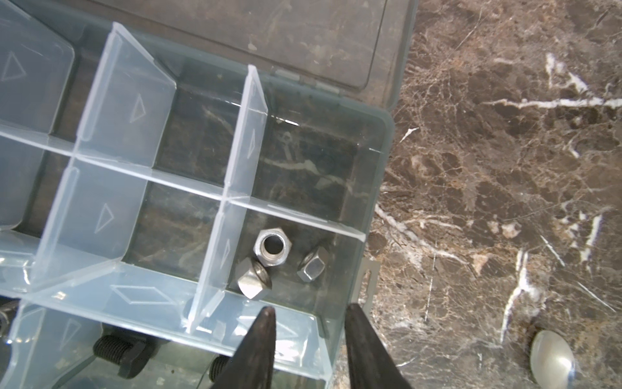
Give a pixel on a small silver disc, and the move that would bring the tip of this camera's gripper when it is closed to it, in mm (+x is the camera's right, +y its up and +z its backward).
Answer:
(551, 357), offset (177, -63, -65)

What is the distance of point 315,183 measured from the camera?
166mm

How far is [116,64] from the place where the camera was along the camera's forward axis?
10.9cm

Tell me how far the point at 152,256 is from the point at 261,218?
8.1 cm

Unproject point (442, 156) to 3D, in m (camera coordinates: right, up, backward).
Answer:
(0.104, 0.026, -0.174)

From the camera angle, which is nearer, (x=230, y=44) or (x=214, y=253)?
(x=214, y=253)

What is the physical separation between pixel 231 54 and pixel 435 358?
26.7 cm

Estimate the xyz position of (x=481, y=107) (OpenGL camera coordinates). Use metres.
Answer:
(0.138, 0.065, -0.177)

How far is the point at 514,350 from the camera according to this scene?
0.172 metres

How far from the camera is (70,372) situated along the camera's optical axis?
131 mm

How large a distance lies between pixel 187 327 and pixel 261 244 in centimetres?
5.7

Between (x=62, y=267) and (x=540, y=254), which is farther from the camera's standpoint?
(x=540, y=254)

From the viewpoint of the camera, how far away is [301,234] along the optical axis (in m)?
0.163

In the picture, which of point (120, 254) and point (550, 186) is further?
point (550, 186)

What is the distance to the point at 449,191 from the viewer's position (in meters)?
0.173

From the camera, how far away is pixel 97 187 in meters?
0.117

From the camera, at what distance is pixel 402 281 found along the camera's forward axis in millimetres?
169

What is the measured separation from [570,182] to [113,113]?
325mm
